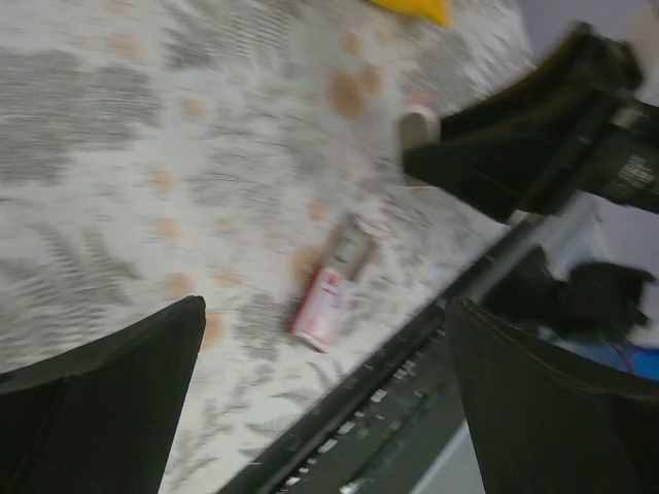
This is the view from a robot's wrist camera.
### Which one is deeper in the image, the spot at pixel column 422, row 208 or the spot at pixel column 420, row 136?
the spot at pixel column 422, row 208

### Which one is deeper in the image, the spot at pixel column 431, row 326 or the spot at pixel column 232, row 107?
the spot at pixel column 431, row 326

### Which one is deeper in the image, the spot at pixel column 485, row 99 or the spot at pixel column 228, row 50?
the spot at pixel column 228, row 50

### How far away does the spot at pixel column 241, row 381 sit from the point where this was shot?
32.1cm

